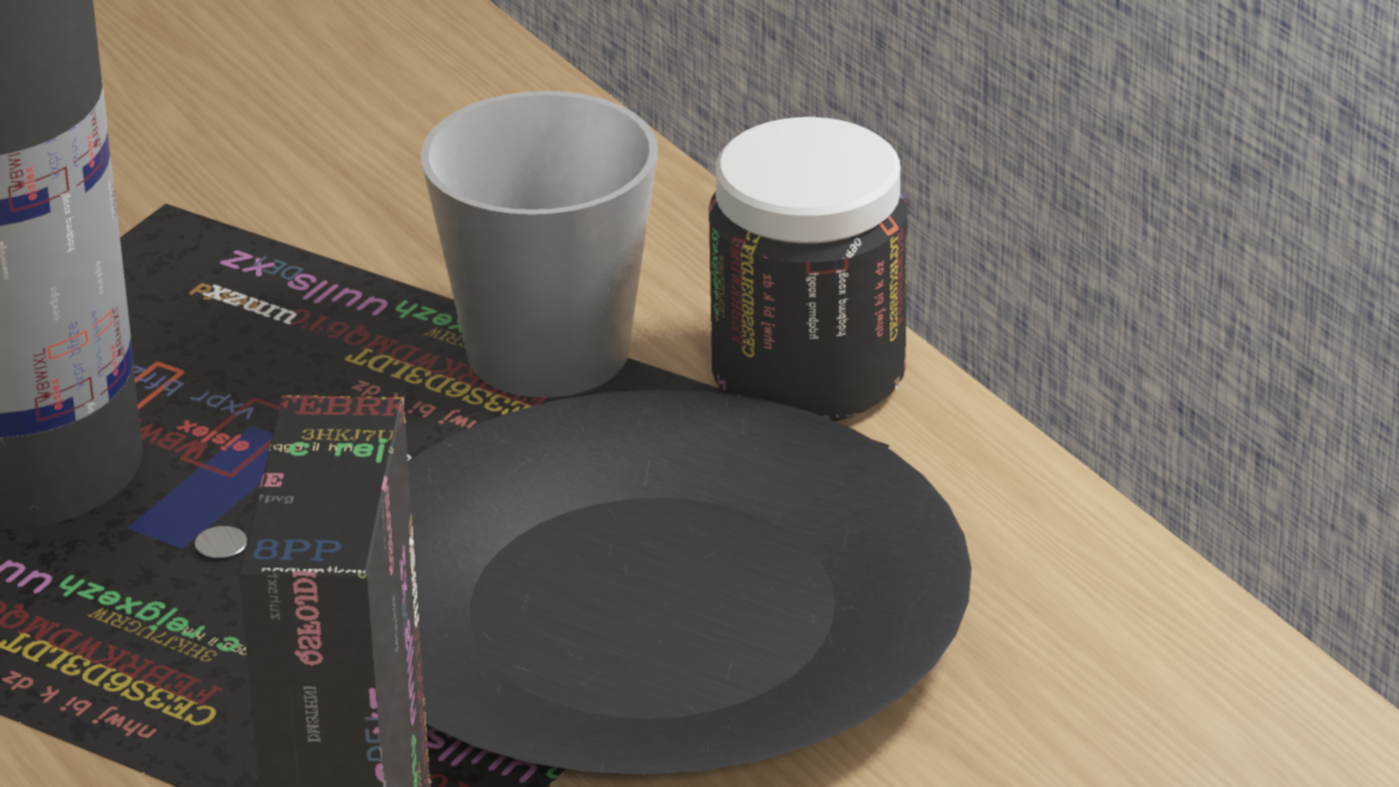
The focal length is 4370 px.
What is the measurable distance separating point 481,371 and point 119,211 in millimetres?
196

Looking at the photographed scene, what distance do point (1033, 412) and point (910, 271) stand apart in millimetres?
108

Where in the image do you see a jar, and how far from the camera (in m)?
(808,267), 1.566 m

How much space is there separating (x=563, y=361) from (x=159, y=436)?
151 mm

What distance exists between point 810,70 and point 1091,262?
235 millimetres

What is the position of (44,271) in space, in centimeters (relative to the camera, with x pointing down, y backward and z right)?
(-4.2, -151.3, -22.7)

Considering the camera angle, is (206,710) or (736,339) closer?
(206,710)

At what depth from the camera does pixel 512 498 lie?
1562 mm

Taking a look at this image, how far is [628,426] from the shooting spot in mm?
1588

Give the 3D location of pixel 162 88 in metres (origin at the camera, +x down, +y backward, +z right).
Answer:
(-0.127, -1.824, -0.224)

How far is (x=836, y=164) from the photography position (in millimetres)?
1582

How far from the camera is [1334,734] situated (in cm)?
145.8

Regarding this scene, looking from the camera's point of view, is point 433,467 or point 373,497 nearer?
point 373,497

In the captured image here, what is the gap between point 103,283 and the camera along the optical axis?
5.047 ft

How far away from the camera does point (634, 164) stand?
1627 millimetres

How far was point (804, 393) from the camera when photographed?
1.597 m

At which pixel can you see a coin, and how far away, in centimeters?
(221, 543), 155.4 centimeters

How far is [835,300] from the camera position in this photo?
1576 mm

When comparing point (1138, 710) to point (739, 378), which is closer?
point (1138, 710)
